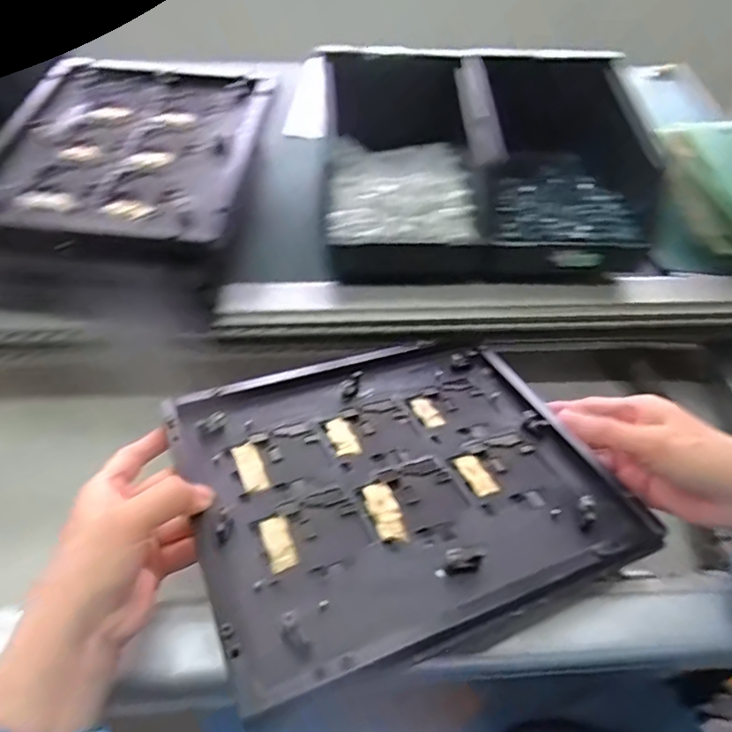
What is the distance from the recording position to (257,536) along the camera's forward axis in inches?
13.43

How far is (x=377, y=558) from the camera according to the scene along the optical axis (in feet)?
1.094

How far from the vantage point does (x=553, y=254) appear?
1.702 feet

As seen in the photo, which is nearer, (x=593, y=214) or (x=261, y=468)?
(x=261, y=468)

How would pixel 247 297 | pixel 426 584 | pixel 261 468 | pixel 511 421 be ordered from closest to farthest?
1. pixel 426 584
2. pixel 261 468
3. pixel 511 421
4. pixel 247 297

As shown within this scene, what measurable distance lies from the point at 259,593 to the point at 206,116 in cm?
46.8

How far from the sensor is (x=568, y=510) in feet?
1.205

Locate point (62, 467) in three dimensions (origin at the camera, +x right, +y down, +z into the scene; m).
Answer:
(-0.323, 0.108, 0.601)

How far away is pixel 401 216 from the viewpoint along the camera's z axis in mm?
531

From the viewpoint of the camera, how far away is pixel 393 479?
0.385 metres

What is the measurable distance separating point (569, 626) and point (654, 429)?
0.138 m

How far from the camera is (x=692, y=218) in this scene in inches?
22.76

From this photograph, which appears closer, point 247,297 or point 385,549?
point 385,549

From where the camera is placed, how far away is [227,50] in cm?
103.3

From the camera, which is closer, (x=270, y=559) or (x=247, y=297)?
(x=270, y=559)

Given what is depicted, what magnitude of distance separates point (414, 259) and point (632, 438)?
268mm

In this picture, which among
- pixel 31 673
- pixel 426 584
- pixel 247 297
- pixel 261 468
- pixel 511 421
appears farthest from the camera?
pixel 247 297

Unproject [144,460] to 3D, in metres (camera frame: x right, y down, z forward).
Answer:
(-0.149, 0.063, 0.378)

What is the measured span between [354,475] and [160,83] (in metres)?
0.480

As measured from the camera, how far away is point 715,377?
0.609 metres

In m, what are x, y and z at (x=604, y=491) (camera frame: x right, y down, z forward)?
(0.159, 0.084, 0.376)

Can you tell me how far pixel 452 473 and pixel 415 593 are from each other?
0.321 ft

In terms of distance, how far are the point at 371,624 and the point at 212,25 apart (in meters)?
1.070
